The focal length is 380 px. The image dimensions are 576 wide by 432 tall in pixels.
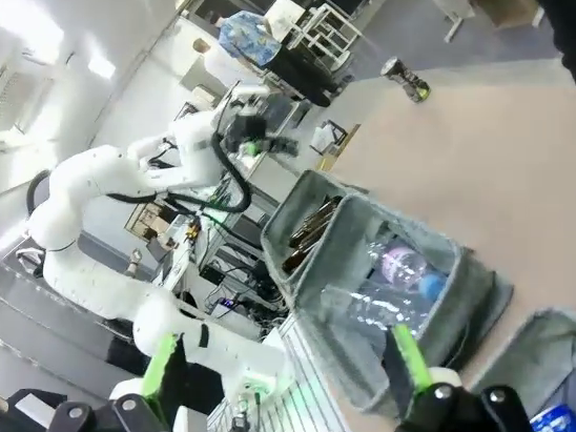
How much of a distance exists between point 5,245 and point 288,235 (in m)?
4.300

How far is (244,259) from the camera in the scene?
8.529 ft

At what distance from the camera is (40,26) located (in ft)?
6.733

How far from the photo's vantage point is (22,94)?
7.815ft

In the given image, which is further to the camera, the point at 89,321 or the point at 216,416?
the point at 89,321

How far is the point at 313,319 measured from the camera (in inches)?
24.34

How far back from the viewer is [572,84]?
1.421 meters

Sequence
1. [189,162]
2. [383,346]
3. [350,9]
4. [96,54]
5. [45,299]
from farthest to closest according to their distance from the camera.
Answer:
[350,9]
[45,299]
[96,54]
[189,162]
[383,346]

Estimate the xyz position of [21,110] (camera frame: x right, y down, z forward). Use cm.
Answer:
(-220.6, -89.7, 252.2)

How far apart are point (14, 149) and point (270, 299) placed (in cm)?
265.9

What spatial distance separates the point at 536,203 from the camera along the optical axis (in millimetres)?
416

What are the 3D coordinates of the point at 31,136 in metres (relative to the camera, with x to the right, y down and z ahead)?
(-2.453, -0.788, 2.995)

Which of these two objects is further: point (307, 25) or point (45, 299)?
point (307, 25)

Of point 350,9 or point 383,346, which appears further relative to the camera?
point 350,9

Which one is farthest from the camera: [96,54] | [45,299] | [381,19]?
[381,19]

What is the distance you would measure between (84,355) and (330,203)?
4.054 metres

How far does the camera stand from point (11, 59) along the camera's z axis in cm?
194.1

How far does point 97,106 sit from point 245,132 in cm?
475.2

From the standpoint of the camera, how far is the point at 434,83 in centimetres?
258.4

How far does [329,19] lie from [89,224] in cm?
475.7

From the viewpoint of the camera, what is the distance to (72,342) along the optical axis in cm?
365.3

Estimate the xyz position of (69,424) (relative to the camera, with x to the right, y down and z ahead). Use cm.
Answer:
(-6.0, 5.7, 8.1)

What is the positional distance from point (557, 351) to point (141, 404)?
36.4 centimetres
